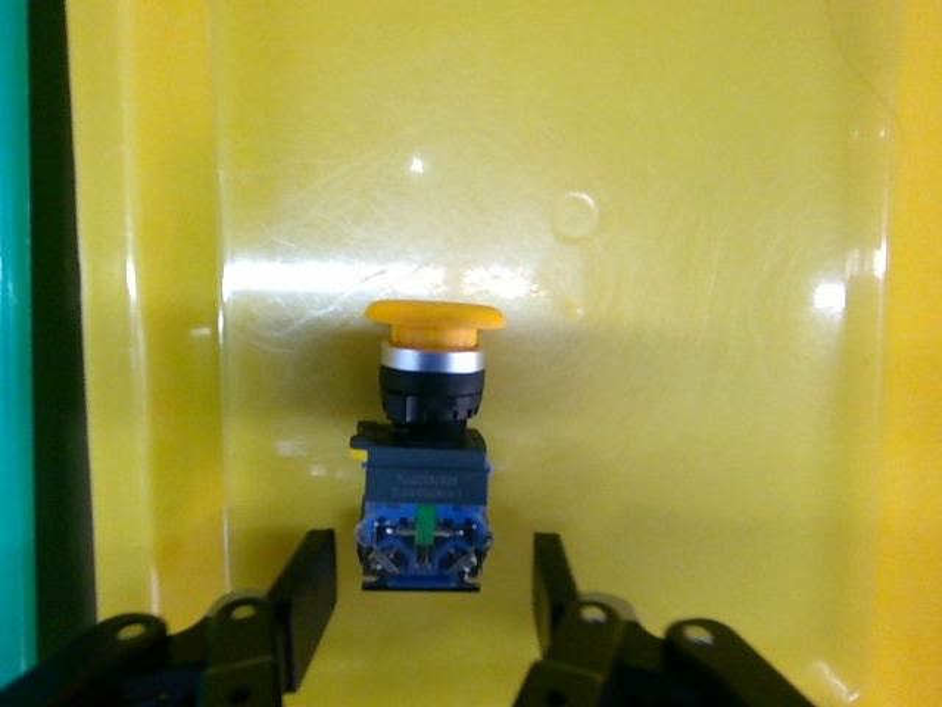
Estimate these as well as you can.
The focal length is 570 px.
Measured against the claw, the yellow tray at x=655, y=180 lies right.
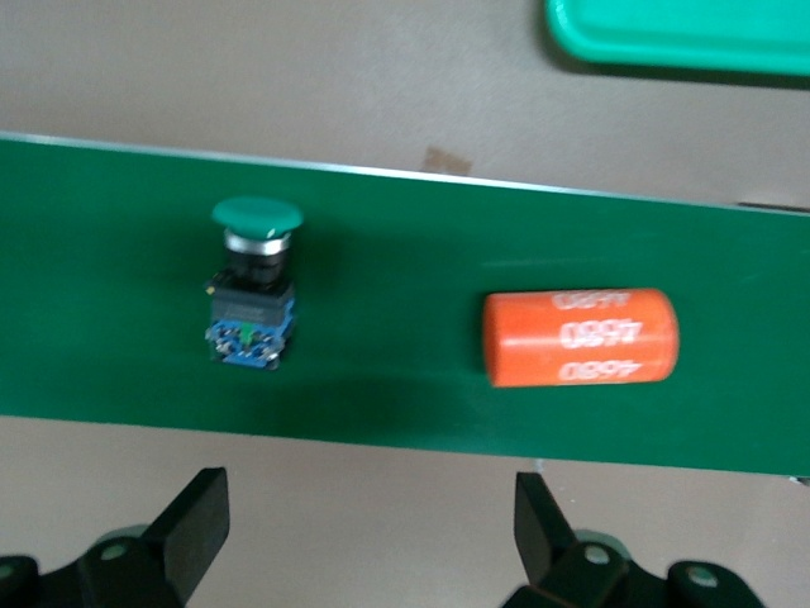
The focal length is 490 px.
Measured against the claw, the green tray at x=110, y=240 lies left.
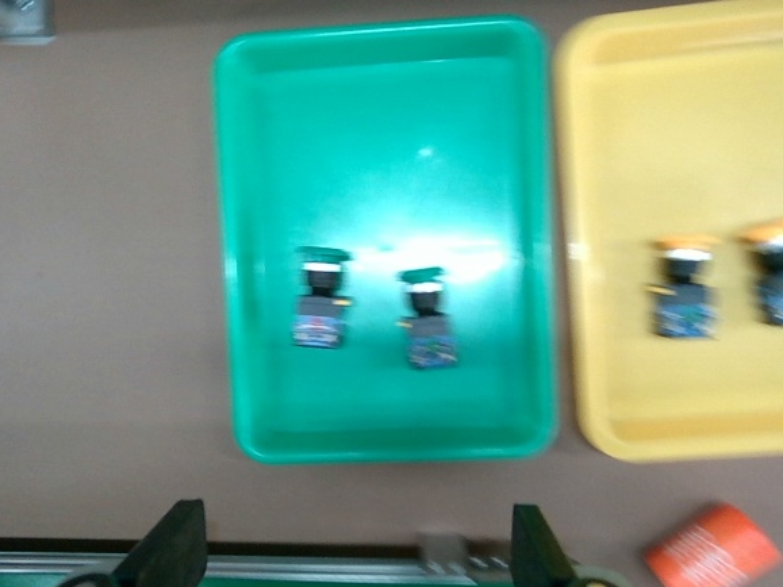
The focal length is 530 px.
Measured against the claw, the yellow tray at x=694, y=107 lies right.
